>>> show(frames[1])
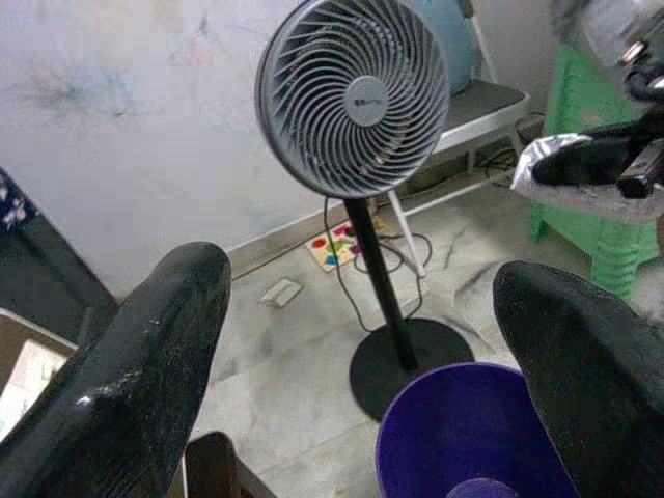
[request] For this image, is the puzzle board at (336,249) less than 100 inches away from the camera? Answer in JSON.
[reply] {"estimate": true}
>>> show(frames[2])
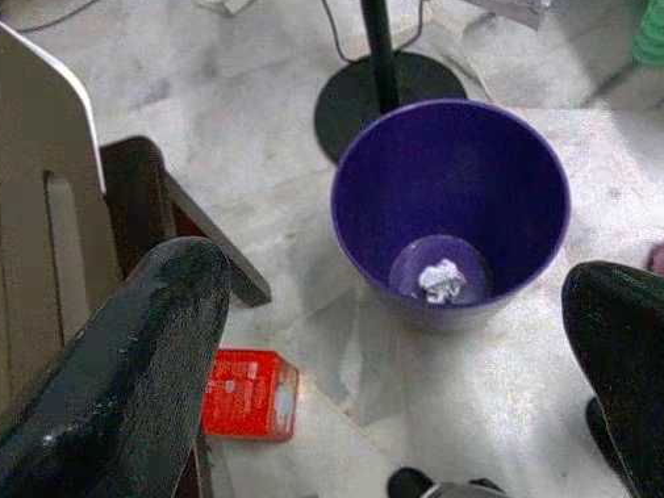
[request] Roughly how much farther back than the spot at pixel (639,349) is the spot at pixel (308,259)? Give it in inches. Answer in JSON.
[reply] {"estimate_in": 32.2}
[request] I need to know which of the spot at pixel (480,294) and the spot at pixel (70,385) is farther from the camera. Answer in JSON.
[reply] {"estimate": "spot at pixel (480,294)"}
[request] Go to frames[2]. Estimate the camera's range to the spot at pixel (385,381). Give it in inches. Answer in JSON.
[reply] {"estimate_in": 31.4}
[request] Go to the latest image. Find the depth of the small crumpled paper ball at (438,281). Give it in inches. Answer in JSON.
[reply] {"estimate_in": 31.3}
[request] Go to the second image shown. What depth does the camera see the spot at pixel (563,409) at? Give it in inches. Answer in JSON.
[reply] {"estimate_in": 29.0}
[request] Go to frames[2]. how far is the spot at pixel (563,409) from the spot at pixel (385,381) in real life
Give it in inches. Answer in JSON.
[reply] {"estimate_in": 10.0}
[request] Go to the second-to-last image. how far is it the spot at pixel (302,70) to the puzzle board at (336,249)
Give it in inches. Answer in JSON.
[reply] {"estimate_in": 36.1}
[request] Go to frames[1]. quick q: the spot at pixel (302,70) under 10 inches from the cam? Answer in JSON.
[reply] {"estimate": false}
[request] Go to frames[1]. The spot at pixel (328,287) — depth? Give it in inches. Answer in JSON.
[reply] {"estimate_in": 49.6}
